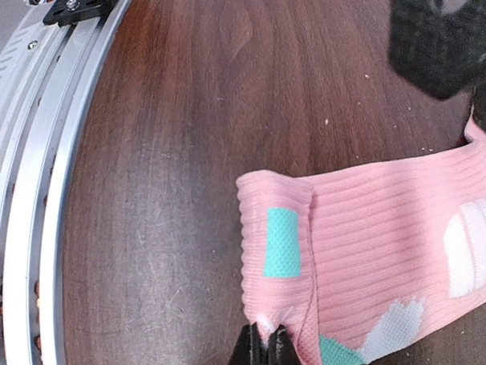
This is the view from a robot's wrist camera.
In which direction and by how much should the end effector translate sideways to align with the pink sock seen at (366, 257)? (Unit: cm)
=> About 4.3 centimeters right.
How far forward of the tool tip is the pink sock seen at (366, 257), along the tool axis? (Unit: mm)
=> About 24 millimeters.
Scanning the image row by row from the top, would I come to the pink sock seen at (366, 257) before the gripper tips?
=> Yes.
